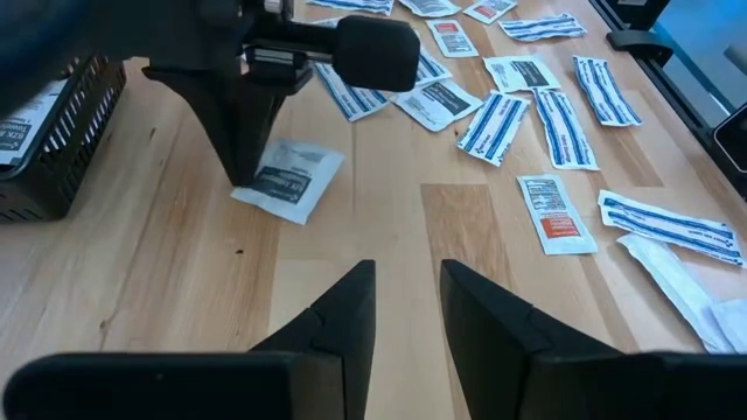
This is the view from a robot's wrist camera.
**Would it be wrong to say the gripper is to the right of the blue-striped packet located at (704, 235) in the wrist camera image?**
Yes.

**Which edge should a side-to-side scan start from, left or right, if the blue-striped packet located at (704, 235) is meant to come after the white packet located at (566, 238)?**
Left.

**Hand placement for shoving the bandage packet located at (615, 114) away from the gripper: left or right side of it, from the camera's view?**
Left.

